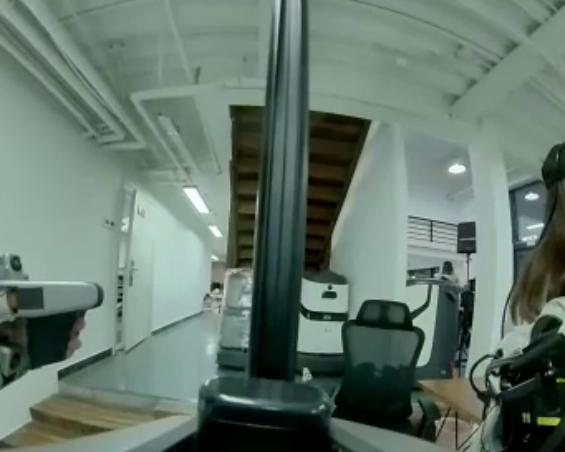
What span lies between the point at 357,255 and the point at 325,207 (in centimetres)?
78.0

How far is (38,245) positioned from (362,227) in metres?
2.934

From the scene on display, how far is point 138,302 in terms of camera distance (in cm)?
294.1

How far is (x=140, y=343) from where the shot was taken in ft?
9.427

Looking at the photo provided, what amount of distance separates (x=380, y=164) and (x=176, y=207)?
10.875 ft

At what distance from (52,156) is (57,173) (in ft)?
0.465

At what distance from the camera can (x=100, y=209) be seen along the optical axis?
7.470 ft

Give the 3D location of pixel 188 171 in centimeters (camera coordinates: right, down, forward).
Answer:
(-122.3, -75.8, 325.0)

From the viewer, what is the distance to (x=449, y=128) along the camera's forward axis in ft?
6.556

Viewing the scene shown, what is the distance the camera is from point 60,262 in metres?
1.642

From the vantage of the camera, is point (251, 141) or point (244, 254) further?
point (244, 254)

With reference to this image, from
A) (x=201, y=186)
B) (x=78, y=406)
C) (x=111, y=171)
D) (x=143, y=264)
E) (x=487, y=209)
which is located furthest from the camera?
(x=201, y=186)

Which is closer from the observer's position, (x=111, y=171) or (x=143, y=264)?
(x=111, y=171)

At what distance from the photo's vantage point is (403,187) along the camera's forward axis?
217.5 cm

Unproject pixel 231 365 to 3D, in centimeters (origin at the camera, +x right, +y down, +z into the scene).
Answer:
(-51.9, 139.6, 222.5)

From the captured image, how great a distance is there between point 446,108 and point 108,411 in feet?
12.084

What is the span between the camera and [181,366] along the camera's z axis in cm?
221.1

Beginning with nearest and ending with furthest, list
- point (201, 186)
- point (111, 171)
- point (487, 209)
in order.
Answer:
point (487, 209) < point (111, 171) < point (201, 186)

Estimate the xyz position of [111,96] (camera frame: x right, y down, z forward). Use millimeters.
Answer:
(-1228, -1045, 1641)

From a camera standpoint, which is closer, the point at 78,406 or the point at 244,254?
the point at 78,406

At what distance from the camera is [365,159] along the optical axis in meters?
2.735

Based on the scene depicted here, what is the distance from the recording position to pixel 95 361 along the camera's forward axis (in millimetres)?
1919

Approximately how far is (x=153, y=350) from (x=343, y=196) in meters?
3.013
